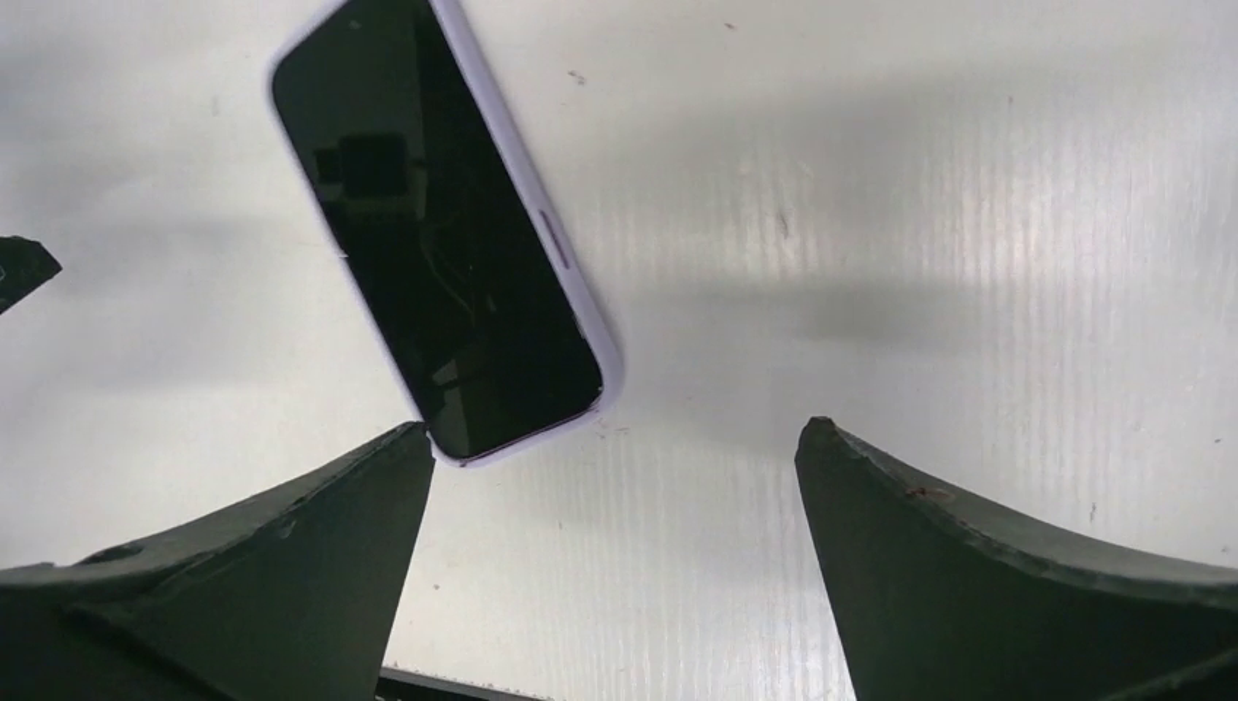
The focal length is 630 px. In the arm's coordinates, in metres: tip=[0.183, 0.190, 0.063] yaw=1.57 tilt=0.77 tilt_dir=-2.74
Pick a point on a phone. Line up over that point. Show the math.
Phone: at (431, 197)
Spot straight below the gripper: (675, 383)
Gap right in the picture ≈ -0.080 m
Gap up in the picture ≈ 0.058 m
Picture right, in the arm's axes = (cos(yaw), sin(yaw)) = (cos(1.57), sin(1.57)) = (0.001, 1.000)
Picture up, in the arm's axes = (-sin(yaw), cos(yaw)) = (-1.000, 0.001)
Move = gap right × picture right + gap up × picture up = -0.080 × (0.001, 1.000) + 0.058 × (-1.000, 0.001) = (-0.058, -0.080) m
Goal = tip + move = (0.183, 0.190) + (-0.058, -0.080) = (0.125, 0.110) m
Distance to move = √((-0.058)² + (-0.080)²) = 0.099 m
Lined up before the move (within 0.02 m)? 0.099 ≥ 0.02, so no
